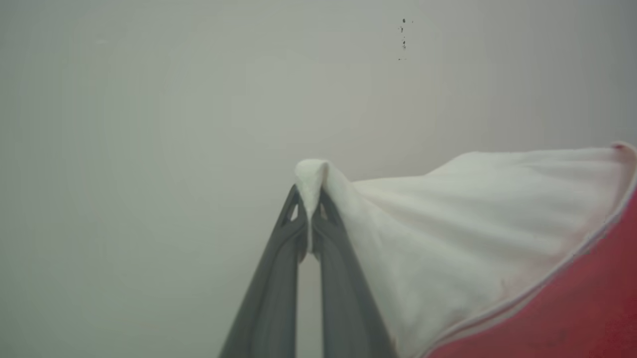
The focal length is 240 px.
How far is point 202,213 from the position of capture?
1.505 ft

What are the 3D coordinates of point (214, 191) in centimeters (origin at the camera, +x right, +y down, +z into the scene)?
(-19.2, 4.0, 46.5)

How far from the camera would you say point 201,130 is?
0.423 metres

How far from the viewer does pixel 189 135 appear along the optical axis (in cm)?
41.8

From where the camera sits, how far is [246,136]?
0.441 meters

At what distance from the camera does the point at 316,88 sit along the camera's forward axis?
1.524 ft

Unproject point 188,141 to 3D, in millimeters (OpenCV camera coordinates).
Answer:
(-217, -49, 417)

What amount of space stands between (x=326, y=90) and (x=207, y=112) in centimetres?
22.0

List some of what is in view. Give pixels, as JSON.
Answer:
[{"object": "garment", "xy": [447, 223]}]

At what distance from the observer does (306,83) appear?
46.5 cm

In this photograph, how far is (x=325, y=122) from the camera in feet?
1.562

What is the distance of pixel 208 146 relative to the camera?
0.425 metres
